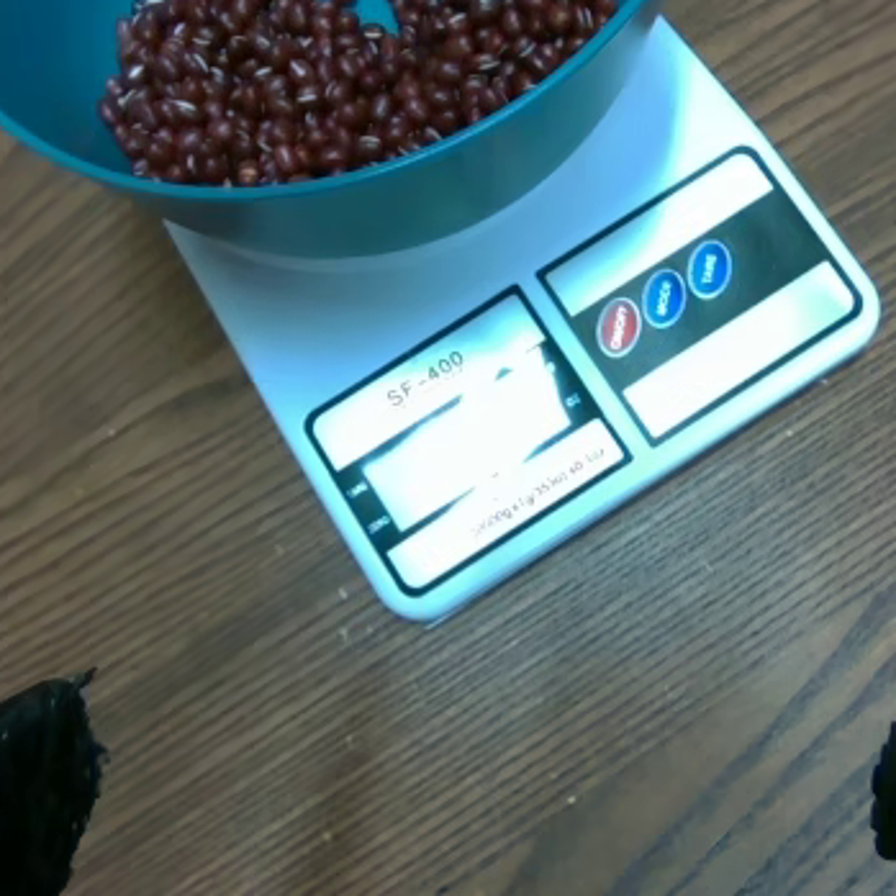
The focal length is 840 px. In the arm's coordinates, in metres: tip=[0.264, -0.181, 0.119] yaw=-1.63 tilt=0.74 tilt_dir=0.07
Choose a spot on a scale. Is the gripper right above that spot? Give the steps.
Scale: at (509, 368)
Going straight down, the gripper lands at: (555, 701)
Offset right in the picture ≈ -0.010 m
Offset up in the picture ≈ 0.084 m
Picture right, in the arm's axes = (cos(yaw), sin(yaw)) = (cos(-1.63), sin(-1.63)) = (-0.059, -0.998)
Picture up, in the arm's axes = (-sin(yaw), cos(yaw)) = (0.998, -0.059)
Move = offset right * picture right + offset up * picture up = -0.010 * (-0.059, -0.998) + 0.084 * (0.998, -0.059) = (0.084, 0.005) m
New position = tip + move = (0.264, -0.181) + (0.084, 0.005) = (0.348, -0.176) m
Length of the move = sqrt(0.084^2 + 0.005^2) = 0.084 m
Lined up (within 0.02 m)? 0.084 >= 0.02, so no
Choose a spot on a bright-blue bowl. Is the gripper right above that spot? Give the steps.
Bright-blue bowl: at (19, 24)
Going straight down, the gripper lands at: (555, 701)
Offset right in the picture ≈ -0.116 m
Offset up in the picture ≈ 0.149 m
Picture right, in the arm's axes = (cos(yaw), sin(yaw)) = (cos(-1.63), sin(-1.63)) = (-0.059, -0.998)
Picture up, in the arm's axes = (-sin(yaw), cos(yaw)) = (0.998, -0.059)
Move = offset right * picture right + offset up * picture up = -0.116 * (-0.059, -0.998) + 0.149 * (0.998, -0.059) = (0.156, 0.107) m
New position = tip + move = (0.264, -0.181) + (0.156, 0.107) = (0.420, -0.074) m
Length of the move = sqrt(0.156^2 + 0.107^2) = 0.189 m
Lined up (within 0.02 m)? 0.189 >= 0.02, so no
